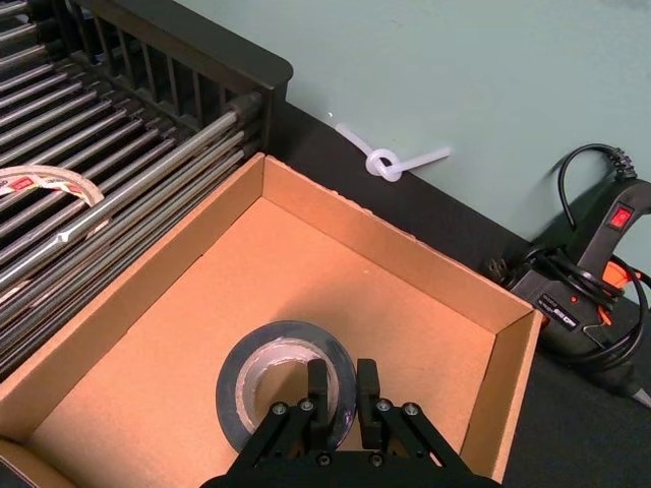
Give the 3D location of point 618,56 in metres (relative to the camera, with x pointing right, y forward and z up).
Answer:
(0.152, 0.208, 0.101)

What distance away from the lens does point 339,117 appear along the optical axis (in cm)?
33.7

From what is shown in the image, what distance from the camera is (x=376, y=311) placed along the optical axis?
0.257 metres

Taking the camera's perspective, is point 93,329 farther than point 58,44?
No

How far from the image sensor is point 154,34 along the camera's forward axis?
9.74 inches

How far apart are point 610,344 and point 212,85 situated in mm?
294

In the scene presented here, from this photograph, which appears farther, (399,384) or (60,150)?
(60,150)

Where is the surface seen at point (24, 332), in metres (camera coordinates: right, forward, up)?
(-0.131, 0.171, -0.036)

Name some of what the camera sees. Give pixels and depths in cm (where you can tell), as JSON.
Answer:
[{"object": "knotted white tie", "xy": [383, 162]}, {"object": "brown box", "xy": [393, 250], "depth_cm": 25.9}, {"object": "silver tape", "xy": [271, 377]}]

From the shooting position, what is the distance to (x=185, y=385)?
212 millimetres

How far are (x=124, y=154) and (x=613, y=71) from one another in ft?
1.010

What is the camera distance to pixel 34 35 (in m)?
0.302

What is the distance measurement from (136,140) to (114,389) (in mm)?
178

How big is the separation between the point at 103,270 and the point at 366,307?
15.1cm

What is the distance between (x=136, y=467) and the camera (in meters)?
0.188

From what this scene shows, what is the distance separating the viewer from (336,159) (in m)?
0.329

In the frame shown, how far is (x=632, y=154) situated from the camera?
232mm

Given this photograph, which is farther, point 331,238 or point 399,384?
point 331,238
